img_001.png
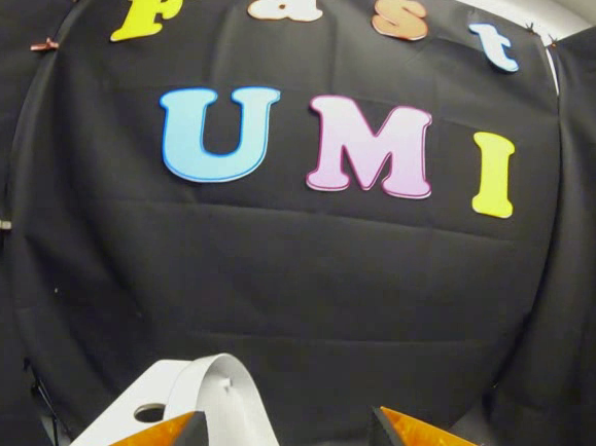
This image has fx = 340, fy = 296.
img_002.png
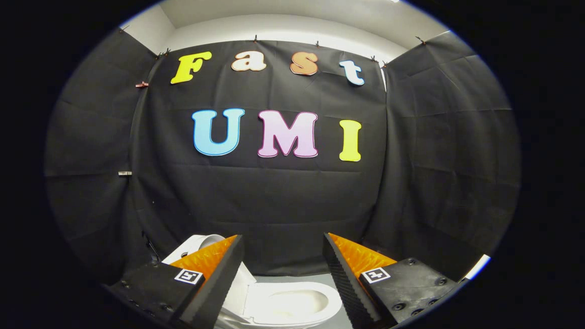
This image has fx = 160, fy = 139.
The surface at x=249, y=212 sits 91.0 cm from the camera.
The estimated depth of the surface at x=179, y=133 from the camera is 86.0 cm.
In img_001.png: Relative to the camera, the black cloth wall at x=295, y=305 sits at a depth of 87.8 cm.
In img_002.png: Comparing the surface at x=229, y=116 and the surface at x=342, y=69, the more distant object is the surface at x=342, y=69.
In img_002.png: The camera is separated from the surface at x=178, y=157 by 84.5 cm.
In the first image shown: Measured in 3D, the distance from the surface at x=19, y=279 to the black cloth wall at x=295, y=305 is 94.3 cm.
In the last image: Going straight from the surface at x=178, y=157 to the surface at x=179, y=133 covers 18.3 cm.
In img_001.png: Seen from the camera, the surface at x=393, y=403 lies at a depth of 91.6 cm.
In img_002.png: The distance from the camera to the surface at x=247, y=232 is 91.5 cm.
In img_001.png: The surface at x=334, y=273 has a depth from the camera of 88.4 cm.
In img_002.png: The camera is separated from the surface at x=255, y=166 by 92.1 cm.
